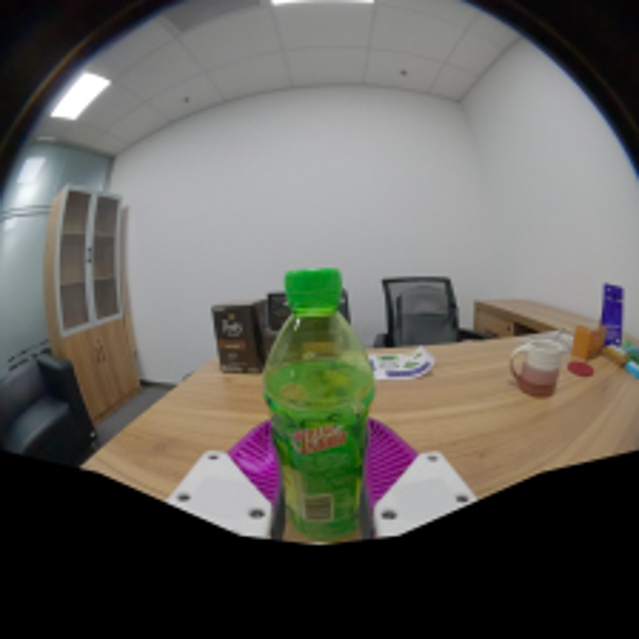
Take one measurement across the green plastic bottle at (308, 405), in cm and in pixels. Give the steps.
True span ~ 4.1 cm
Edge pixels: (269, 405), (369, 405)
Span in the image = 369 - 269 = 100 px
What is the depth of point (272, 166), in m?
1.551
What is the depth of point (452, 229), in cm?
155.9
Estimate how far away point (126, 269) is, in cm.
173.4
